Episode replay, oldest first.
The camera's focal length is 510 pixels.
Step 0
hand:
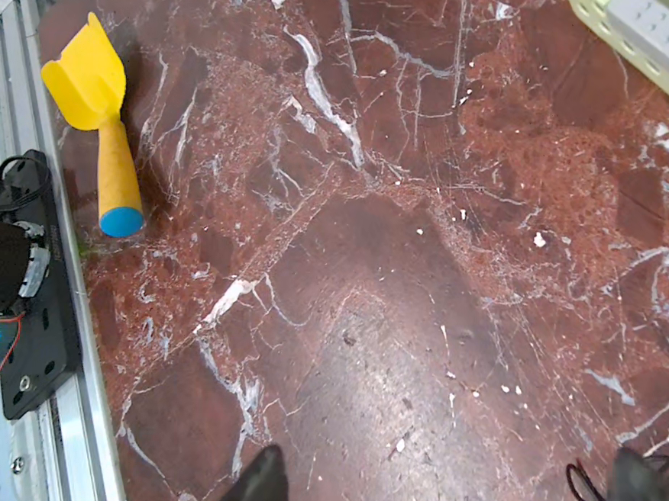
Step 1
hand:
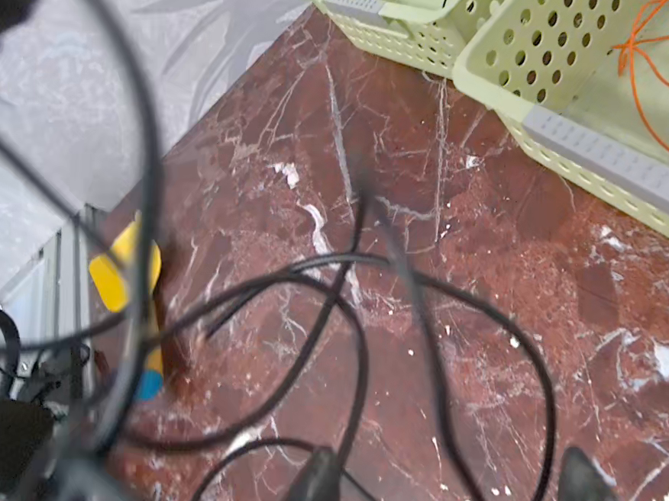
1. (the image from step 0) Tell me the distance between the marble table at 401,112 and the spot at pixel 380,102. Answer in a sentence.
The vector from the marble table at 401,112 to the spot at pixel 380,102 has a length of 0.017 m.
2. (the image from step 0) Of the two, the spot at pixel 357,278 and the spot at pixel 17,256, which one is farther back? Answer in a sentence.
Of the spot at pixel 357,278 and the spot at pixel 17,256, the more remote from the camera is the spot at pixel 17,256.
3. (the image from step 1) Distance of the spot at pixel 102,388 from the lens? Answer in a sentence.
The spot at pixel 102,388 appears at a camera distance of 0.506 m.
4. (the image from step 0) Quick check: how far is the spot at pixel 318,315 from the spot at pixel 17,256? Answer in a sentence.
Between the spot at pixel 318,315 and the spot at pixel 17,256, the distance is 0.254 m.
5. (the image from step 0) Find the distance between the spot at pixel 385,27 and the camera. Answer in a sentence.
The spot at pixel 385,27 has a depth from the camera of 0.309 m.
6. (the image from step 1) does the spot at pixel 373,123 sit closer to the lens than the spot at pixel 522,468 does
no
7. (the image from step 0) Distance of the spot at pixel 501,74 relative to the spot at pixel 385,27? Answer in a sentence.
As the crow flies, the spot at pixel 385,27 to the spot at pixel 501,74 is 0.088 m.
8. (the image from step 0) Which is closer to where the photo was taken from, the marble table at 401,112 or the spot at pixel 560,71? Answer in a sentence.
The nearer to the camera, of the marble table at 401,112 and the spot at pixel 560,71, is the spot at pixel 560,71.
